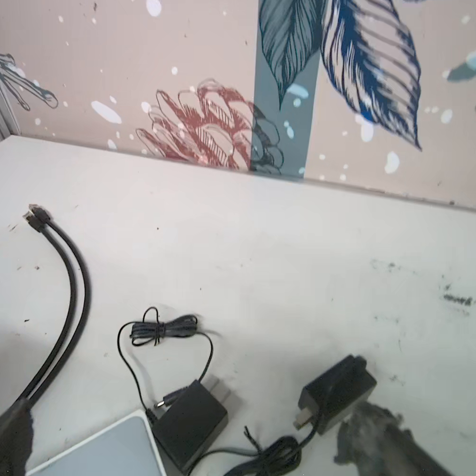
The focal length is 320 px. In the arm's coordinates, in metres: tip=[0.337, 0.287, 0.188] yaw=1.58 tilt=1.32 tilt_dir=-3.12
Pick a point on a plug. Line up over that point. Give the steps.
Plug: pixel (343, 386)
Where the gripper would land: below the picture
Error right in the picture ≈ 0.105 m
Error up in the picture ≈ 0.069 m
Picture right, in the arm's axes = (cos(yaw), sin(yaw)) = (cos(1.58), sin(1.58)) = (-0.009, 1.000)
Picture up, in the arm's axes = (-sin(yaw), cos(yaw)) = (-1.000, -0.009)
Move = error right × picture right + error up × picture up = 0.105 × (-0.009, 1.000) + 0.069 × (-1.000, -0.009) = (-0.070, 0.104) m
Goal = tip + move = (0.337, 0.287) + (-0.070, 0.104) = (0.267, 0.391) m
Distance to move = √((-0.070)² + 0.104²) = 0.125 m
Lined up to begin with (within 0.02 m)? 0.125 ≥ 0.02, so no
